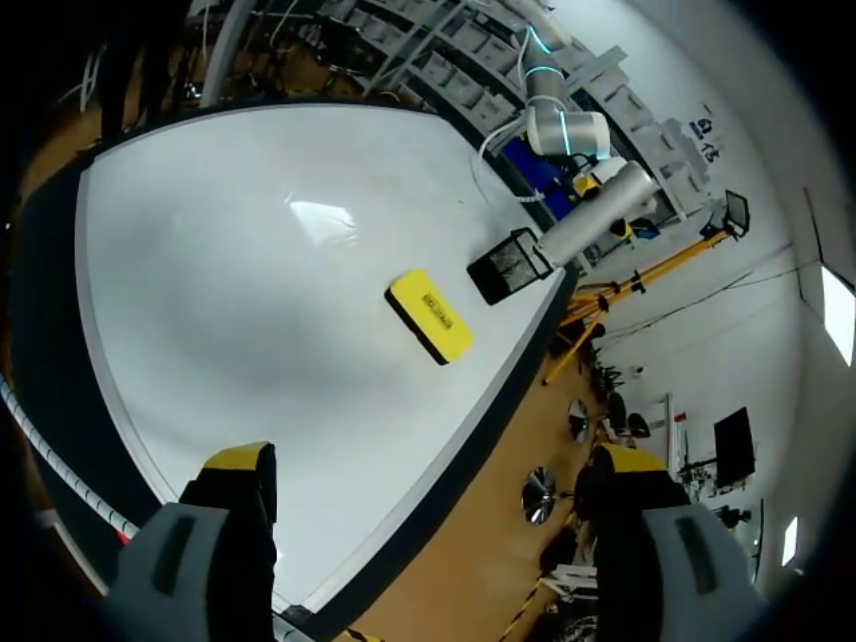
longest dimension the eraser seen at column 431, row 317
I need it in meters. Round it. 0.11 m
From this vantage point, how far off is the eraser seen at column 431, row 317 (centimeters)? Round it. 31 cm
